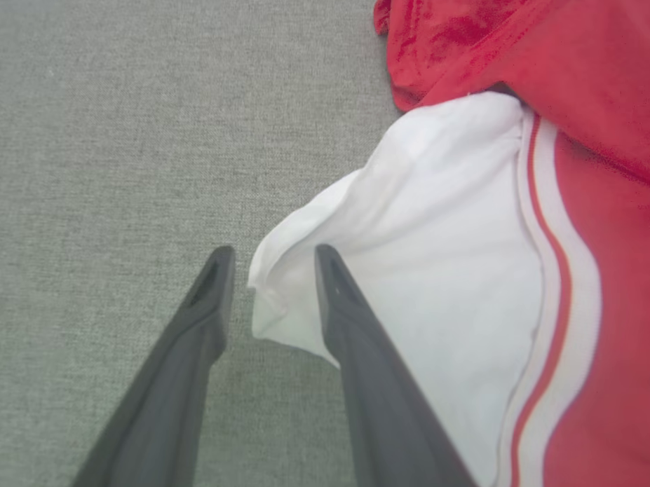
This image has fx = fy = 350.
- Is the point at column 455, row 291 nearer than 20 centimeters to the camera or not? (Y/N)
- Y
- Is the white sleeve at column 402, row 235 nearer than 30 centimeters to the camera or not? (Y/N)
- Y
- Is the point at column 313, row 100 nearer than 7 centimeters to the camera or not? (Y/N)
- N
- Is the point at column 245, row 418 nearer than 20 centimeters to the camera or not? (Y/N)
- Y
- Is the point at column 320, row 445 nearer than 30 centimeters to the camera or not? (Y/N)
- Y
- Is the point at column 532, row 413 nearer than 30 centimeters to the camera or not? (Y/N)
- Y
